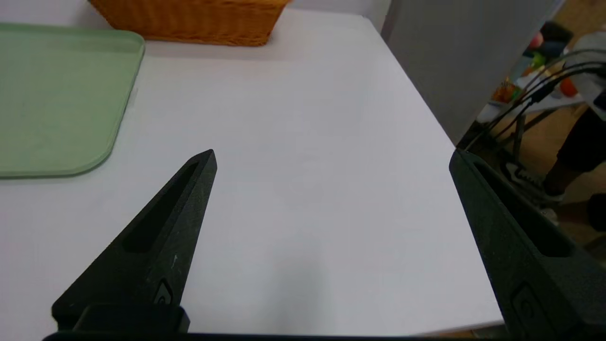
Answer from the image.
From where this photo was taken, how far away is point (510, 31)?
(1) 71.2 cm
(2) 131.2 cm

1

What is the depth value of point (445, 210)?
(1) 56.5 cm
(2) 98.8 cm
(3) 32.3 cm
(4) 18.5 cm

3

From where this photo was taken, how far away is point (271, 44)?
(1) 49.8 cm
(2) 83.4 cm

1

the camera and point (442, 25) less than 100 cm apart?
(1) Yes
(2) No

1

Estimate the camera's range to point (388, 174).
(1) 21.7 cm
(2) 34.6 cm

2

